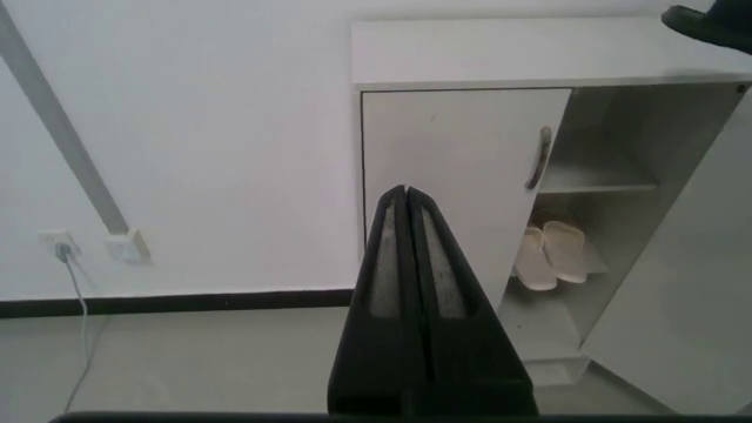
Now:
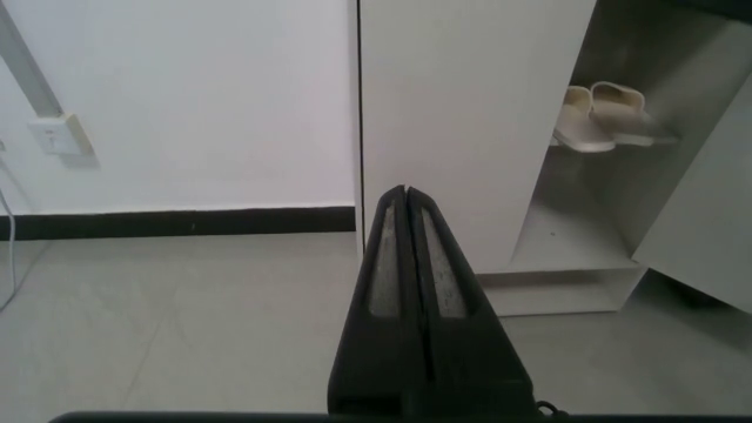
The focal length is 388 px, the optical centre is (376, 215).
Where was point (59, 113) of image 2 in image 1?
[126, 231]
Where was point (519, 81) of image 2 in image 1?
[480, 262]
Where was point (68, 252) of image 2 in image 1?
[126, 326]
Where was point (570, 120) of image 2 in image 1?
[527, 252]
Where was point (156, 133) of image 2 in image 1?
[202, 242]
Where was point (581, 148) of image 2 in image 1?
[531, 287]
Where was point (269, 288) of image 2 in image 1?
[293, 361]
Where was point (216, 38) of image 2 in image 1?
[253, 181]
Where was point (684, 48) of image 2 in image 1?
[612, 204]
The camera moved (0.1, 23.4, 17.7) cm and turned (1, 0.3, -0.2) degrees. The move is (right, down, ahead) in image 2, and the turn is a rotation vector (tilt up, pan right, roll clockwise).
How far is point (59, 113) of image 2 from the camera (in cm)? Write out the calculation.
In image 1: (126, 231)
Lens distortion: small
Without the rotation = (126, 231) rotated by (-1, -0.3, 0.2) degrees = (123, 237)
Disparity in y = 237 - 113 = 124 px
Pixels from centre = 237 - 215 = 22 px
Depth = (focal length * move down - pixels from centre * move ahead) / disparity = (388 * 23.4 - 22 * 17.7) / 124 = (9079.2 - 389.4) / 124 = 8689.8 / 124 = 70.1 cm
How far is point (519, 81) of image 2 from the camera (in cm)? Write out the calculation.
In image 1: (480, 262)
Lens distortion: small
Without the rotation = (480, 262) rotated by (-1, -0.3, 0.2) degrees = (478, 269)
Disparity in y = 269 - 81 = 188 px
Pixels from centre = 269 - 215 = 54 px
Depth = (focal length * move down - pixels from centre * move ahead) / disparity = (388 * 23.4 - 54 * 17.7) / 188 = (9079.2 - 955.8) / 188 = 8123.4 / 188 = 43.2 cm
